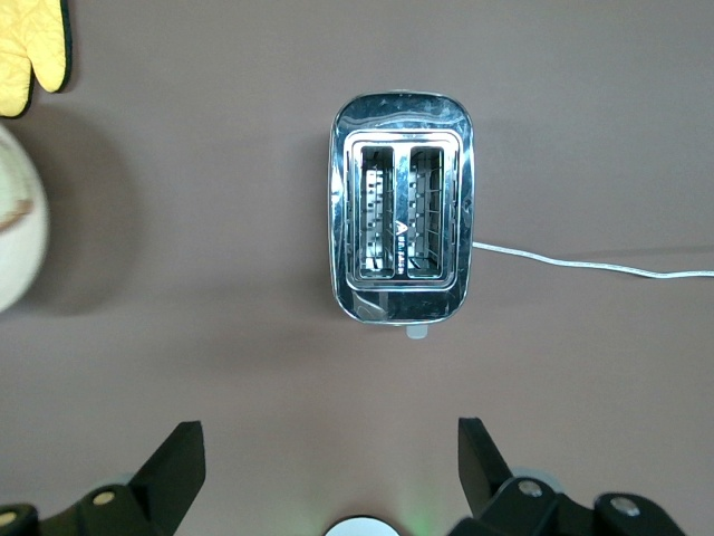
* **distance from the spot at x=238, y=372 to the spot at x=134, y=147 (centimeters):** 37
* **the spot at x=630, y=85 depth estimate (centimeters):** 62
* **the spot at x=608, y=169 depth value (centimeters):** 63
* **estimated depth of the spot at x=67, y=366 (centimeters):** 67
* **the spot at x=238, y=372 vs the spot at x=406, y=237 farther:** spot at x=238, y=372
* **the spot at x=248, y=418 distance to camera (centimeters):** 69
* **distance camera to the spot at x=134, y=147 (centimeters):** 62
